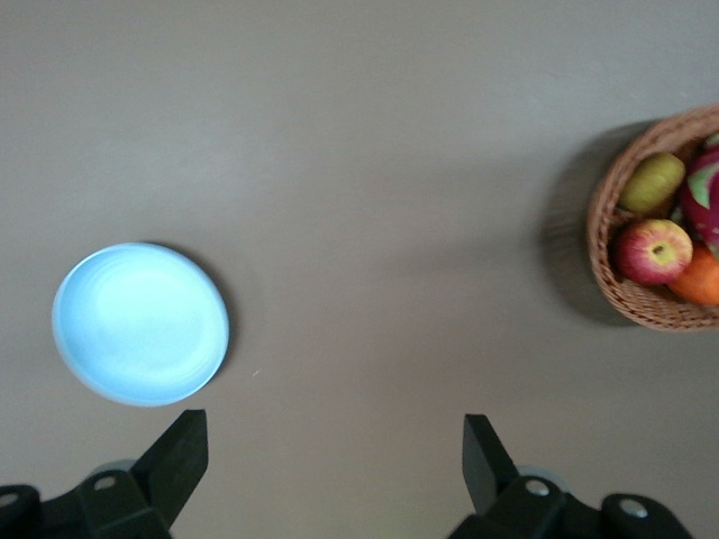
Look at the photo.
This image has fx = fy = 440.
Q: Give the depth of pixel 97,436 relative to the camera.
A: 22.1 in
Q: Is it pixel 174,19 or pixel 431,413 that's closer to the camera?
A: pixel 174,19
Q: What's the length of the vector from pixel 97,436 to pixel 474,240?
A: 21.4 in
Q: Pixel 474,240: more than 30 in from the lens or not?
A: no
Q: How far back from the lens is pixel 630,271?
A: 18.6 in
